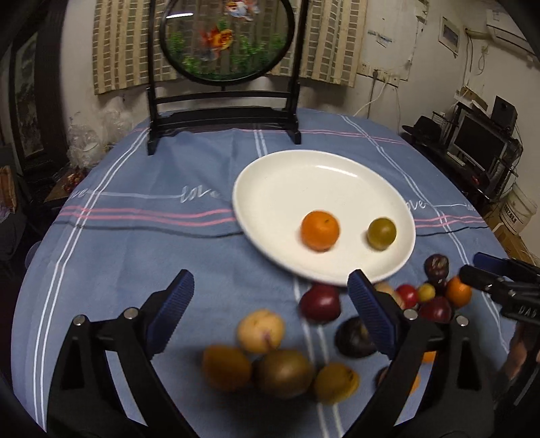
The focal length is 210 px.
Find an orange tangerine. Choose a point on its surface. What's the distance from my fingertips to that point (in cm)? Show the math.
Where the fingertips would meet: at (269, 267), depth ≈ 13.1 cm
Orange tangerine: at (320, 230), depth ≈ 21.8 cm
Forward = object depth - fingertip depth = 21.8 - 13.1 = 8.7 cm
Right of the fingertips ≈ 5.4 cm
Down from the fingertips ≈ -1.7 cm
Straight-line distance = √(forward² + right² + down²) = √(8.7² + 5.4² + (-1.7)²) = 10.4 cm
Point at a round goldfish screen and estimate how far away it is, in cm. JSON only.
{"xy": [224, 37], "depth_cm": 31.8}
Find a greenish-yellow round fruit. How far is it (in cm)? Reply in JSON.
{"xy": [381, 233], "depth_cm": 22.0}
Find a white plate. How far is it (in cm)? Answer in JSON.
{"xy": [324, 189], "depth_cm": 32.0}
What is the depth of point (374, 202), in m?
0.306
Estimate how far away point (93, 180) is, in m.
0.274
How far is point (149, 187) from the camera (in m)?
0.294
